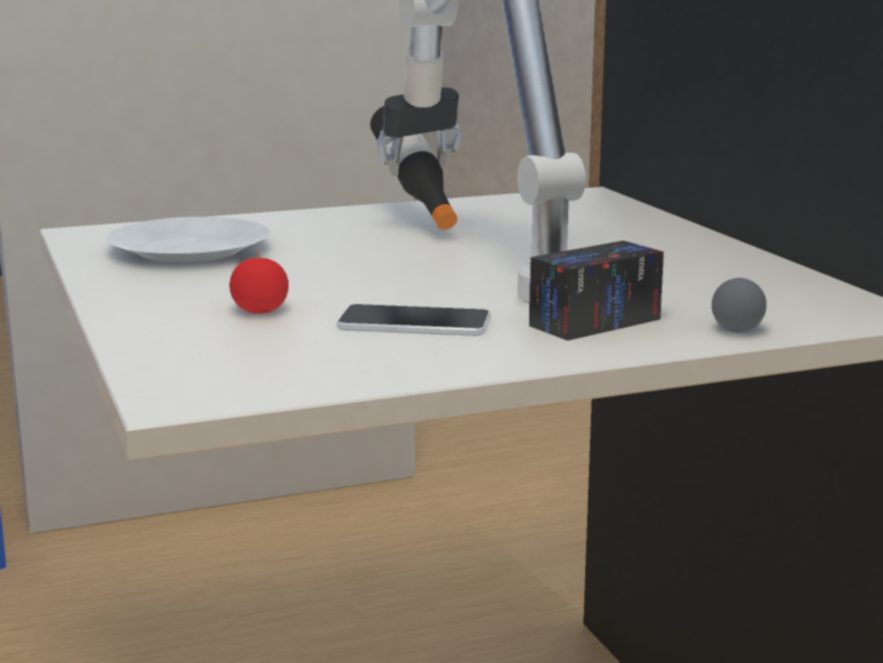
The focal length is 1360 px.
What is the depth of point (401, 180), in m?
1.853
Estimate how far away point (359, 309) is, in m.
1.472
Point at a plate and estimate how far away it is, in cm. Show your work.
Pixel: (188, 238)
Opposite edges: (113, 244), (268, 235)
Span in the image = √((268 - 113)² + (244 - 235)²) = 155 px
True span ≈ 19.6 cm
Distance = focal length × true span / span in the image = 1360 × 19.6 / 155 = 172.0 cm
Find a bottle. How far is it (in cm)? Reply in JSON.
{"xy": [419, 174], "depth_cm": 183.1}
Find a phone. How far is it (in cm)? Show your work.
Pixel: (414, 319)
Opposite edges: (340, 316), (488, 322)
Span in the image = √((488 - 340)² + (322 - 316)²) = 148 px
True span ≈ 15.7 cm
Distance = focal length × true span / span in the image = 1360 × 15.7 / 148 = 144.3 cm
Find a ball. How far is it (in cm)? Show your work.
Pixel: (739, 305)
Opposite edges: (711, 305), (766, 305)
Span in the image = 766 - 711 = 55 px
True span ≈ 5.6 cm
Distance = focal length × true span / span in the image = 1360 × 5.6 / 55 = 138.5 cm
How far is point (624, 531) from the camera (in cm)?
222.6
